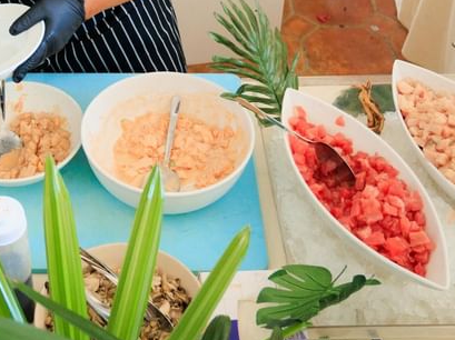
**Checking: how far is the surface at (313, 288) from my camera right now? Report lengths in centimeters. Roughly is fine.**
Its depth is about 111 centimeters.

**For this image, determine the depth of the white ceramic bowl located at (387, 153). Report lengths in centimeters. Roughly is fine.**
128 centimeters, roughly.

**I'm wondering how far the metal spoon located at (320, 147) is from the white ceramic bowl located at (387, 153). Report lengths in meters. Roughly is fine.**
Somewhere around 0.10 meters.

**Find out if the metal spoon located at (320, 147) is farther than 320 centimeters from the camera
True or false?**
False

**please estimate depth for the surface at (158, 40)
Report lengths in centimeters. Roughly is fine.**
About 171 centimeters.

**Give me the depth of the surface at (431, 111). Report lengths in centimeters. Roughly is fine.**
About 134 centimeters from the camera.

